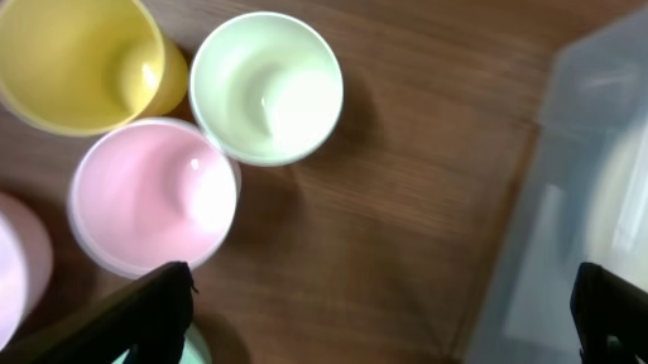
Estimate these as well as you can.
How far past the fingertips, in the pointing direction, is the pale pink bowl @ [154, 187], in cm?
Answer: 15.6 cm.
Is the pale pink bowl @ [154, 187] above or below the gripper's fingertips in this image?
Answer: Above.
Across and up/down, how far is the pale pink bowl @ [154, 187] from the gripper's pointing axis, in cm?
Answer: Left by 15.1 cm and down by 7.6 cm.
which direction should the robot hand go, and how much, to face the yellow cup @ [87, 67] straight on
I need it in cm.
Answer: Left by 18.1 cm and up by 0.2 cm.
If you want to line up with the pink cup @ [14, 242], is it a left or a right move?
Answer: Left.
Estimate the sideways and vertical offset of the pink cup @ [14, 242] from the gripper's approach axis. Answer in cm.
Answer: Left by 20.0 cm and down by 7.6 cm.
